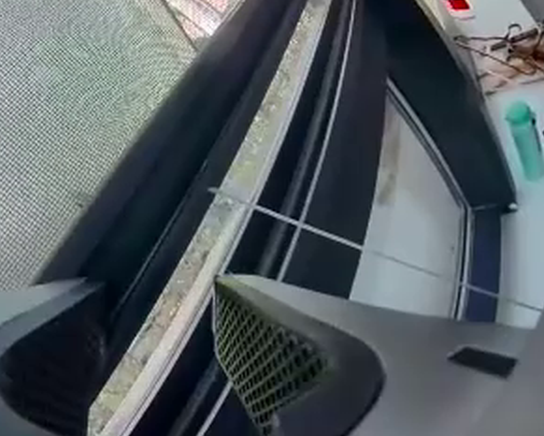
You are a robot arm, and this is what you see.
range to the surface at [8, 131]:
26.8 centimeters
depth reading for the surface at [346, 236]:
21.4 centimeters
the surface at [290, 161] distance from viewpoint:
18.4 centimeters
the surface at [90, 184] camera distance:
40.6 centimeters
